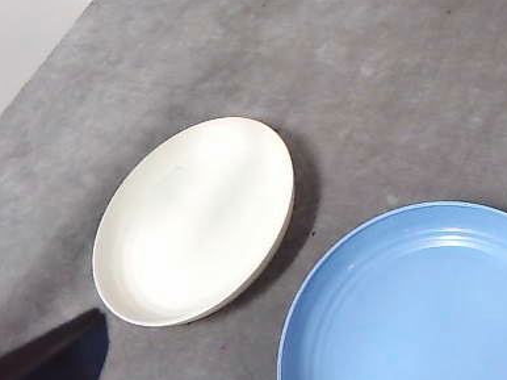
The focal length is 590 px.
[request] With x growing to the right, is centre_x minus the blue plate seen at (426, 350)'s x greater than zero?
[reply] No
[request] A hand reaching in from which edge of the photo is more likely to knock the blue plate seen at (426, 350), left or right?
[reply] Right
